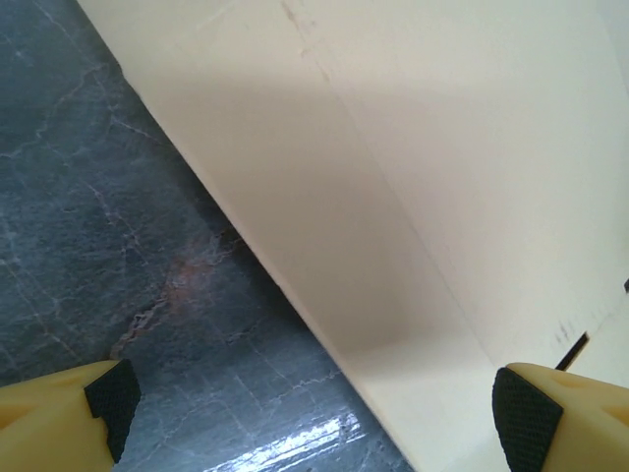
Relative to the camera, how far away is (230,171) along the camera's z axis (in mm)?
107

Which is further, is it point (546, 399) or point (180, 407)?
point (180, 407)

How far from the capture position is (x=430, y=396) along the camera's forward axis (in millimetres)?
136

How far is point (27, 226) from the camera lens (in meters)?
0.089

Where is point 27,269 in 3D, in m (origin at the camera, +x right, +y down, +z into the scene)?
(-0.066, 0.008, 0.089)

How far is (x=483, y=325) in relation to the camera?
0.146 metres

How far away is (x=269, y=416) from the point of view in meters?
0.115

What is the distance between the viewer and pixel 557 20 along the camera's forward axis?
163 mm

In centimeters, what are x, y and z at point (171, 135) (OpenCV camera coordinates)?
(-3.7, -2.7, 10.2)

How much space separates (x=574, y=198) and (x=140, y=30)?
0.587ft

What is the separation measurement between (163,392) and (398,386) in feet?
0.247

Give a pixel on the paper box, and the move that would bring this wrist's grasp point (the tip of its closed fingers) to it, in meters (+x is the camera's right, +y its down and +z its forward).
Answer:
(442, 197), offset (0.046, -0.049, 0.044)

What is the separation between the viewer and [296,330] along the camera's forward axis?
0.388 ft

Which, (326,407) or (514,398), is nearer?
(514,398)

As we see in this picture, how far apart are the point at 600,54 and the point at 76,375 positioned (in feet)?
0.773

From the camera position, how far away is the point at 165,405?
0.336 ft

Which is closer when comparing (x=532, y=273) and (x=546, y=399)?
(x=546, y=399)

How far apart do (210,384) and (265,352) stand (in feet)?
0.058
